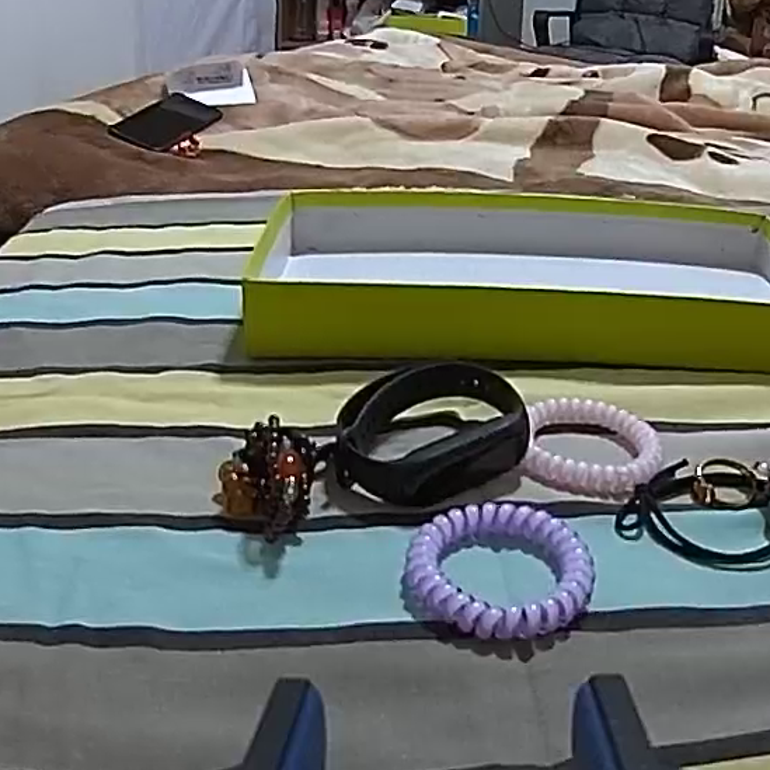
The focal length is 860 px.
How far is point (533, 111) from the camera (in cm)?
109.6
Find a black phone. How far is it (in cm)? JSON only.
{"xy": [171, 121], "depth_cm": 95.7}
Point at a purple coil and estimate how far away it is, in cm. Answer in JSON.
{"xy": [467, 525], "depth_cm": 25.2}
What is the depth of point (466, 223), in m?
0.47
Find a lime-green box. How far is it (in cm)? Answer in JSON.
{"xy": [537, 260], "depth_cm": 46.2}
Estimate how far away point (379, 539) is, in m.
0.26
